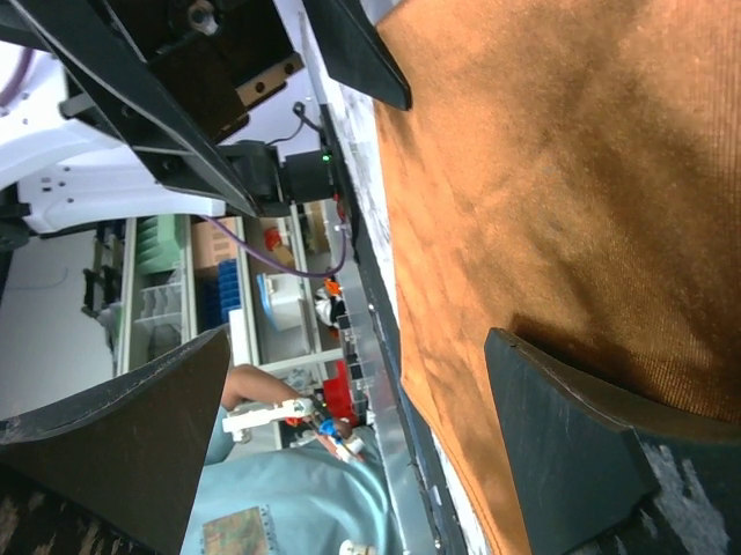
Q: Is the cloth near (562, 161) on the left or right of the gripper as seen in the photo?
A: Right!
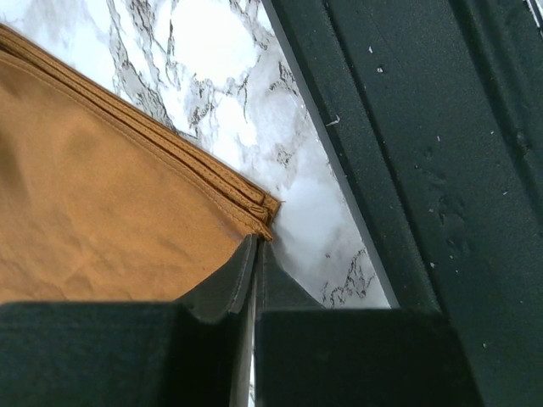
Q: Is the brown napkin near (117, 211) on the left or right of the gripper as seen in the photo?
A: Left!
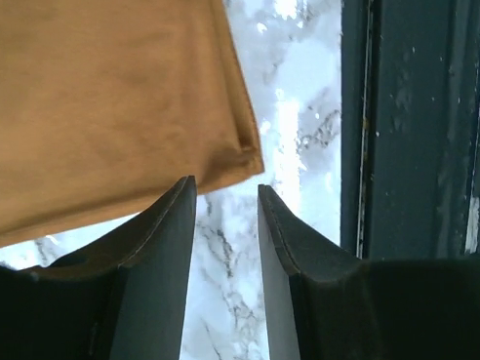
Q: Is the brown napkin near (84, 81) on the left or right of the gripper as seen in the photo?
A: Left!
